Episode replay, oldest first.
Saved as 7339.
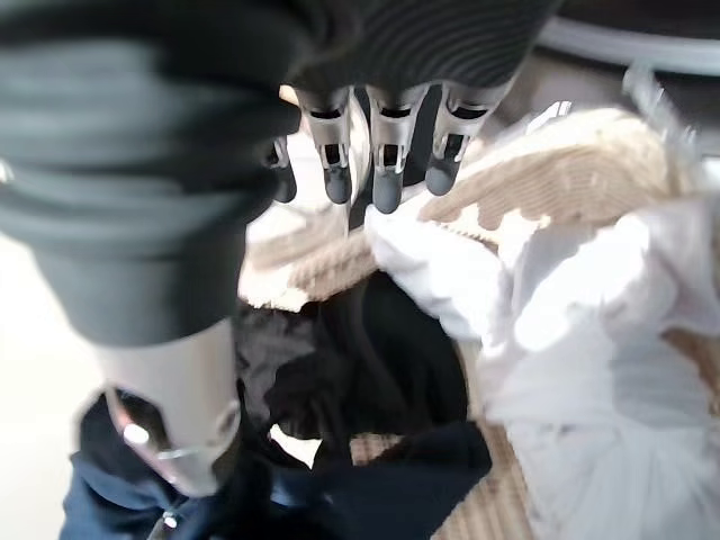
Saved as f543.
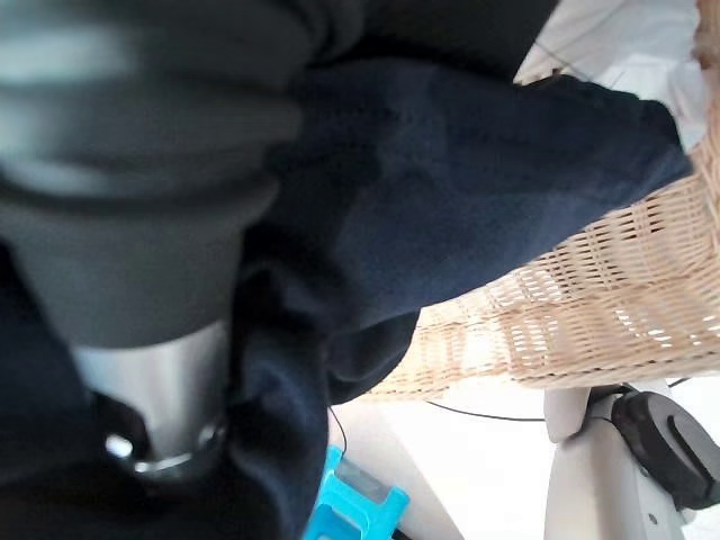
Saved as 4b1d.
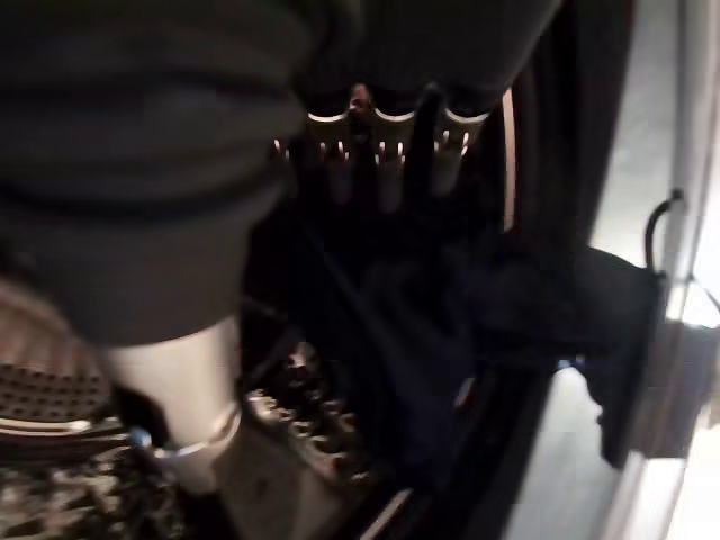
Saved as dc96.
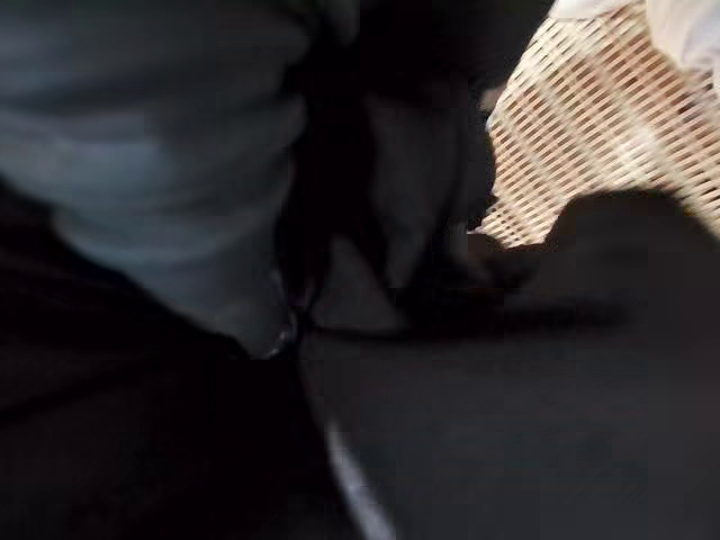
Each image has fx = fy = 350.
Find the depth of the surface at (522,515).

Approx. 5.2 centimetres.

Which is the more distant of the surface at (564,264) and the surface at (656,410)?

The surface at (564,264).

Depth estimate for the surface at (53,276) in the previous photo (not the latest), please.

Approx. 6.0 centimetres.

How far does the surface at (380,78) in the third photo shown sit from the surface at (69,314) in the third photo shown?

Approx. 7.6 centimetres.

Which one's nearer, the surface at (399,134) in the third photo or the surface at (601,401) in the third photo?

The surface at (399,134) in the third photo.

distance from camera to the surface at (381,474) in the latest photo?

Approx. 6.7 centimetres.

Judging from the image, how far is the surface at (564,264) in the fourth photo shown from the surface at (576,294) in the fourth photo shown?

Approx. 0.7 centimetres.

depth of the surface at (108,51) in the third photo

Approx. 4.1 centimetres.

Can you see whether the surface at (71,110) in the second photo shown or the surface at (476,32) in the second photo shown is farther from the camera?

The surface at (476,32) in the second photo shown.

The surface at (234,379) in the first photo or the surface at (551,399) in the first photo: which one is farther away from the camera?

The surface at (551,399) in the first photo.

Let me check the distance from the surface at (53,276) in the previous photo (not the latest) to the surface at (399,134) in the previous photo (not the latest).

Approx. 10.5 centimetres.

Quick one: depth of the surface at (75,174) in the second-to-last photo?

Approx. 4.9 centimetres.

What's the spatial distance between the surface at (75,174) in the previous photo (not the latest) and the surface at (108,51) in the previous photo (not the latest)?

Approx. 1.7 centimetres.

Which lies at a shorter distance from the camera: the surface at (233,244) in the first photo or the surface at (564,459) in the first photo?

The surface at (233,244) in the first photo.

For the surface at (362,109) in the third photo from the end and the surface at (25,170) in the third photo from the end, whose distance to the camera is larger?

The surface at (362,109) in the third photo from the end.

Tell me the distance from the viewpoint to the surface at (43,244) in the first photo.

Approx. 5.2 centimetres.

